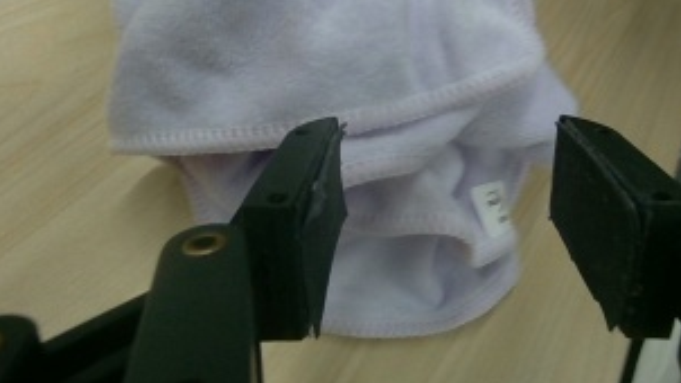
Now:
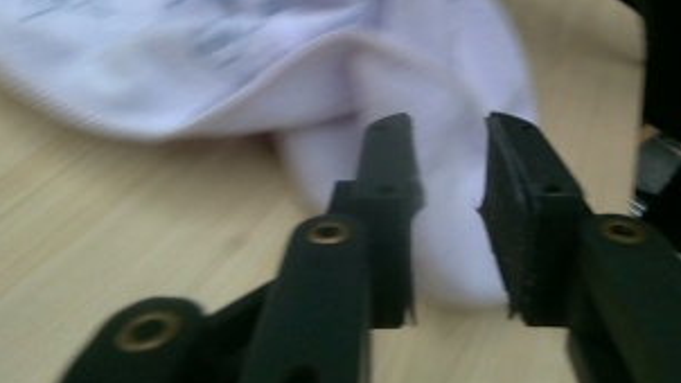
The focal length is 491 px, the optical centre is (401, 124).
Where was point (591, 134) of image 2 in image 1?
[646, 80]
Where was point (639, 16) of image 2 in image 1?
out of view
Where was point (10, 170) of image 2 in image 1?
[102, 88]
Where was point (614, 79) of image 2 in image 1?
[680, 26]
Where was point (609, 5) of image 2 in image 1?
out of view
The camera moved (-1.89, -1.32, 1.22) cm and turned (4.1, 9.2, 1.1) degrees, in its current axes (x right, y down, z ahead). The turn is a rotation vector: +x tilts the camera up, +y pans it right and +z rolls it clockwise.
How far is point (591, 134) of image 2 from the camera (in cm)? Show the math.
Match in image 1: (646, 80)
Lens distortion: small
With the camera's turn undone = (646, 80) rotated by (-4.1, -9.2, -1.1) degrees = (553, 113)
Disparity in x = 553 - 591 = -38 px
Pixels from centre = 553 - 401 = 152 px
Depth = (focal length · move right - pixels from centre · move ahead) / disparity = (491 · (-1.89) - 152 · 1.22) / (-38) = (-927.99 - 185.44) / (-38) = -1113.43 / (-38) = 29.3 cm
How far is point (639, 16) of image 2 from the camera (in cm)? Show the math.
Match in image 1: out of view, so can't triangulate
Estimated depth ≈ 44.6 cm
